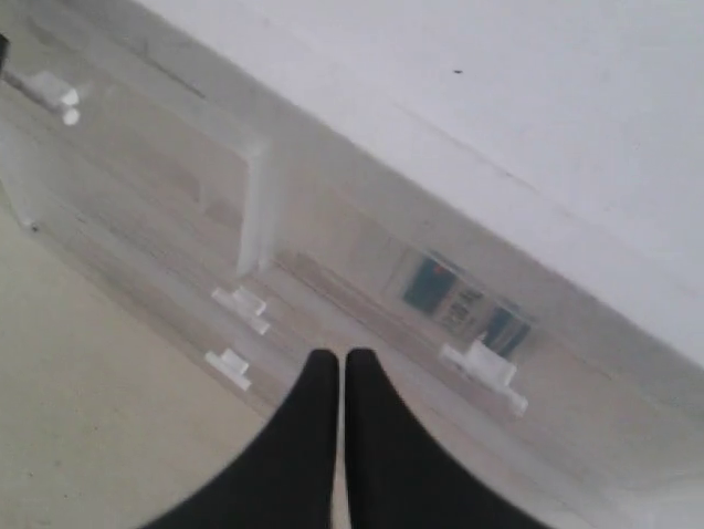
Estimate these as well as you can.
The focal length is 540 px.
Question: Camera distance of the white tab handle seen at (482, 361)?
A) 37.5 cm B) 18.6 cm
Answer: B

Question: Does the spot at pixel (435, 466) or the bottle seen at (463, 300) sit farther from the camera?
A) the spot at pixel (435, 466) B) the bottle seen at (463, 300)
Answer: B

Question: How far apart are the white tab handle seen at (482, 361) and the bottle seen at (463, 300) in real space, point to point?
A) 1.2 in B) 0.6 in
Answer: A

